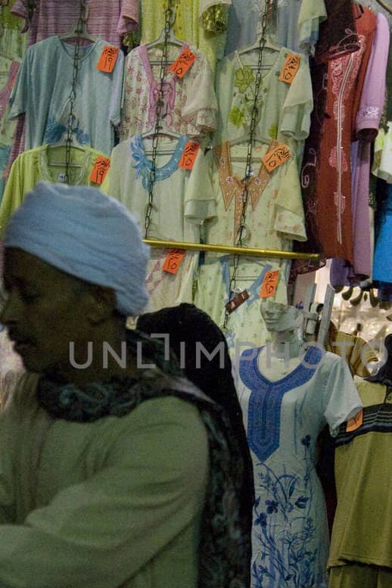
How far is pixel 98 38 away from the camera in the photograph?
5912mm

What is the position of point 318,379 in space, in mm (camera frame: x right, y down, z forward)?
(490, 341, 5572)

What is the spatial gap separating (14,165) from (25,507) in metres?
3.33

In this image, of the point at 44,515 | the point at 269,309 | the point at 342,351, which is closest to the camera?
the point at 44,515

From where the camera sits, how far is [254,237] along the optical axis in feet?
18.8

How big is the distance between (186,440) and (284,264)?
335 cm

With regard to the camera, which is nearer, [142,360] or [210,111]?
[142,360]

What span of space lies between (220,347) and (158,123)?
2243 millimetres

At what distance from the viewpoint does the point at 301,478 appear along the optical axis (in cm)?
560

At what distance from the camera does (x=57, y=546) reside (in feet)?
7.35

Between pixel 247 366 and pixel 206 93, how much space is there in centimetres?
112

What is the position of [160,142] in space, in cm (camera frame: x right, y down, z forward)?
(-15, -62, 580)

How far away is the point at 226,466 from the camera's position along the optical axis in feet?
8.27

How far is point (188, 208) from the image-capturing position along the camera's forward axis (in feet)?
18.7

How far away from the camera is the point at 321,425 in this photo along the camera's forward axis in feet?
18.5

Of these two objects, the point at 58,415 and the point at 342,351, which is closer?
the point at 58,415

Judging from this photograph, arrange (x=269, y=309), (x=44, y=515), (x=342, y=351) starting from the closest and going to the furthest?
1. (x=44, y=515)
2. (x=269, y=309)
3. (x=342, y=351)

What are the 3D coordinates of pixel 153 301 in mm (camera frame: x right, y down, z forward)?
(-172, 31, 5680)

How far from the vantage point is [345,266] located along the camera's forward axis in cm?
604

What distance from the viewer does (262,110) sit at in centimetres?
579

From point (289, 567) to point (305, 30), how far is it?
85.8 inches

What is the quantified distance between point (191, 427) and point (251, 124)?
350 centimetres
